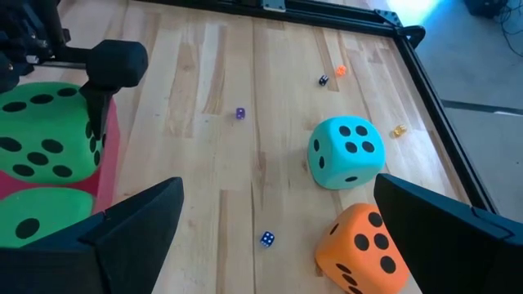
<question>Given the orange die @ (358, 257) and the teal die @ (346, 143), return the one closer to the camera.</question>
<answer>The orange die.</answer>
<question>What's the distance between the orange die @ (358, 257) and the teal die @ (346, 143) in mm?</question>
<answer>139 mm.</answer>
<question>I'd like to know the width of the teal die @ (346, 143). (Unit: mm)</question>
<answer>103 mm.</answer>
